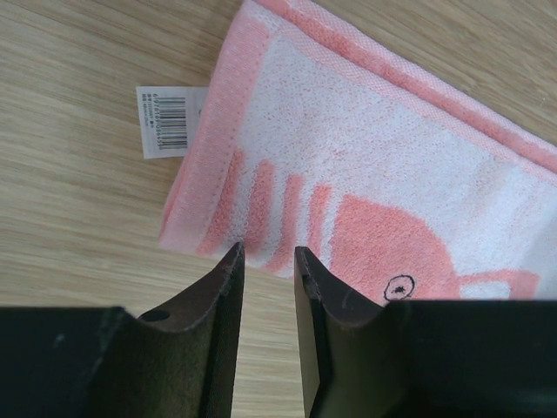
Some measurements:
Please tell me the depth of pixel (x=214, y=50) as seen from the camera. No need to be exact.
14 centimetres
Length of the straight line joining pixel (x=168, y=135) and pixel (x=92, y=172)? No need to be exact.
4 centimetres
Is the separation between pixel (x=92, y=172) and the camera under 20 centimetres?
Yep
